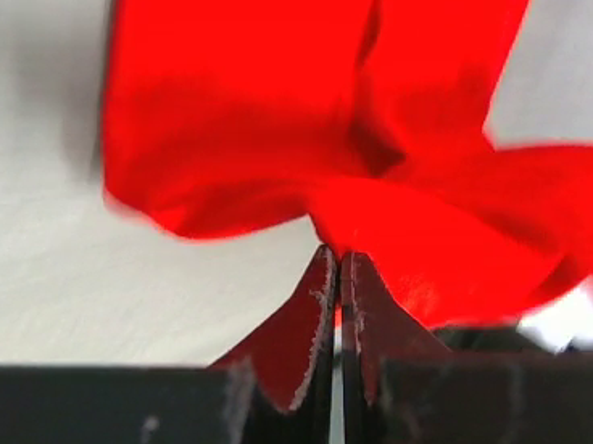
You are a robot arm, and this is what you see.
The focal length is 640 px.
Q: Which one's nearer, the spot at 443,36 or the spot at 334,301?
A. the spot at 443,36 B. the spot at 334,301
A: B
Q: What's the range from the camera to the spot at 70,134?
A. 33.6 cm B. 18.1 cm C. 9.8 cm D. 5.3 cm
A: B
Q: Checking: how far is the spot at 590,192 from my camera right now?
A. 25.6 cm B. 8.2 cm C. 14.5 cm
A: A
